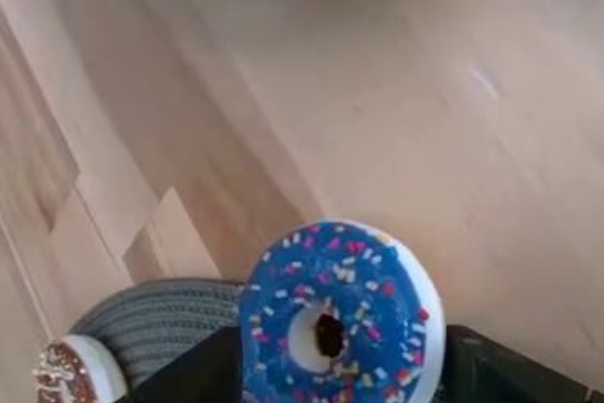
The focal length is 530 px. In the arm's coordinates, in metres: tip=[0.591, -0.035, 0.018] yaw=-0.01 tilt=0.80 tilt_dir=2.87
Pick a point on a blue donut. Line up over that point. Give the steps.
Blue donut: at (338, 335)
Where the gripper would land: (354, 348)
Offset right in the picture ≈ -0.001 m
Offset up in the picture ≈ 0.004 m
Picture right, in the arm's axes = (cos(yaw), sin(yaw)) = (cos(-0.01), sin(-0.01)) = (1.000, -0.010)
Picture up, in the arm's axes = (-sin(yaw), cos(yaw)) = (0.010, 1.000)
Move = offset right × picture right + offset up × picture up = -0.001 × (1.000, -0.010) + 0.004 × (0.010, 1.000) = (-0.001, 0.004) m
New position = tip + move = (0.591, -0.035) + (-0.001, 0.004) = (0.590, -0.031) m
Length of the move = √((-0.001)² + 0.004²) = 0.004 m
Lined up before the move (within 0.02 m)? 0.004 < 0.02, so yes
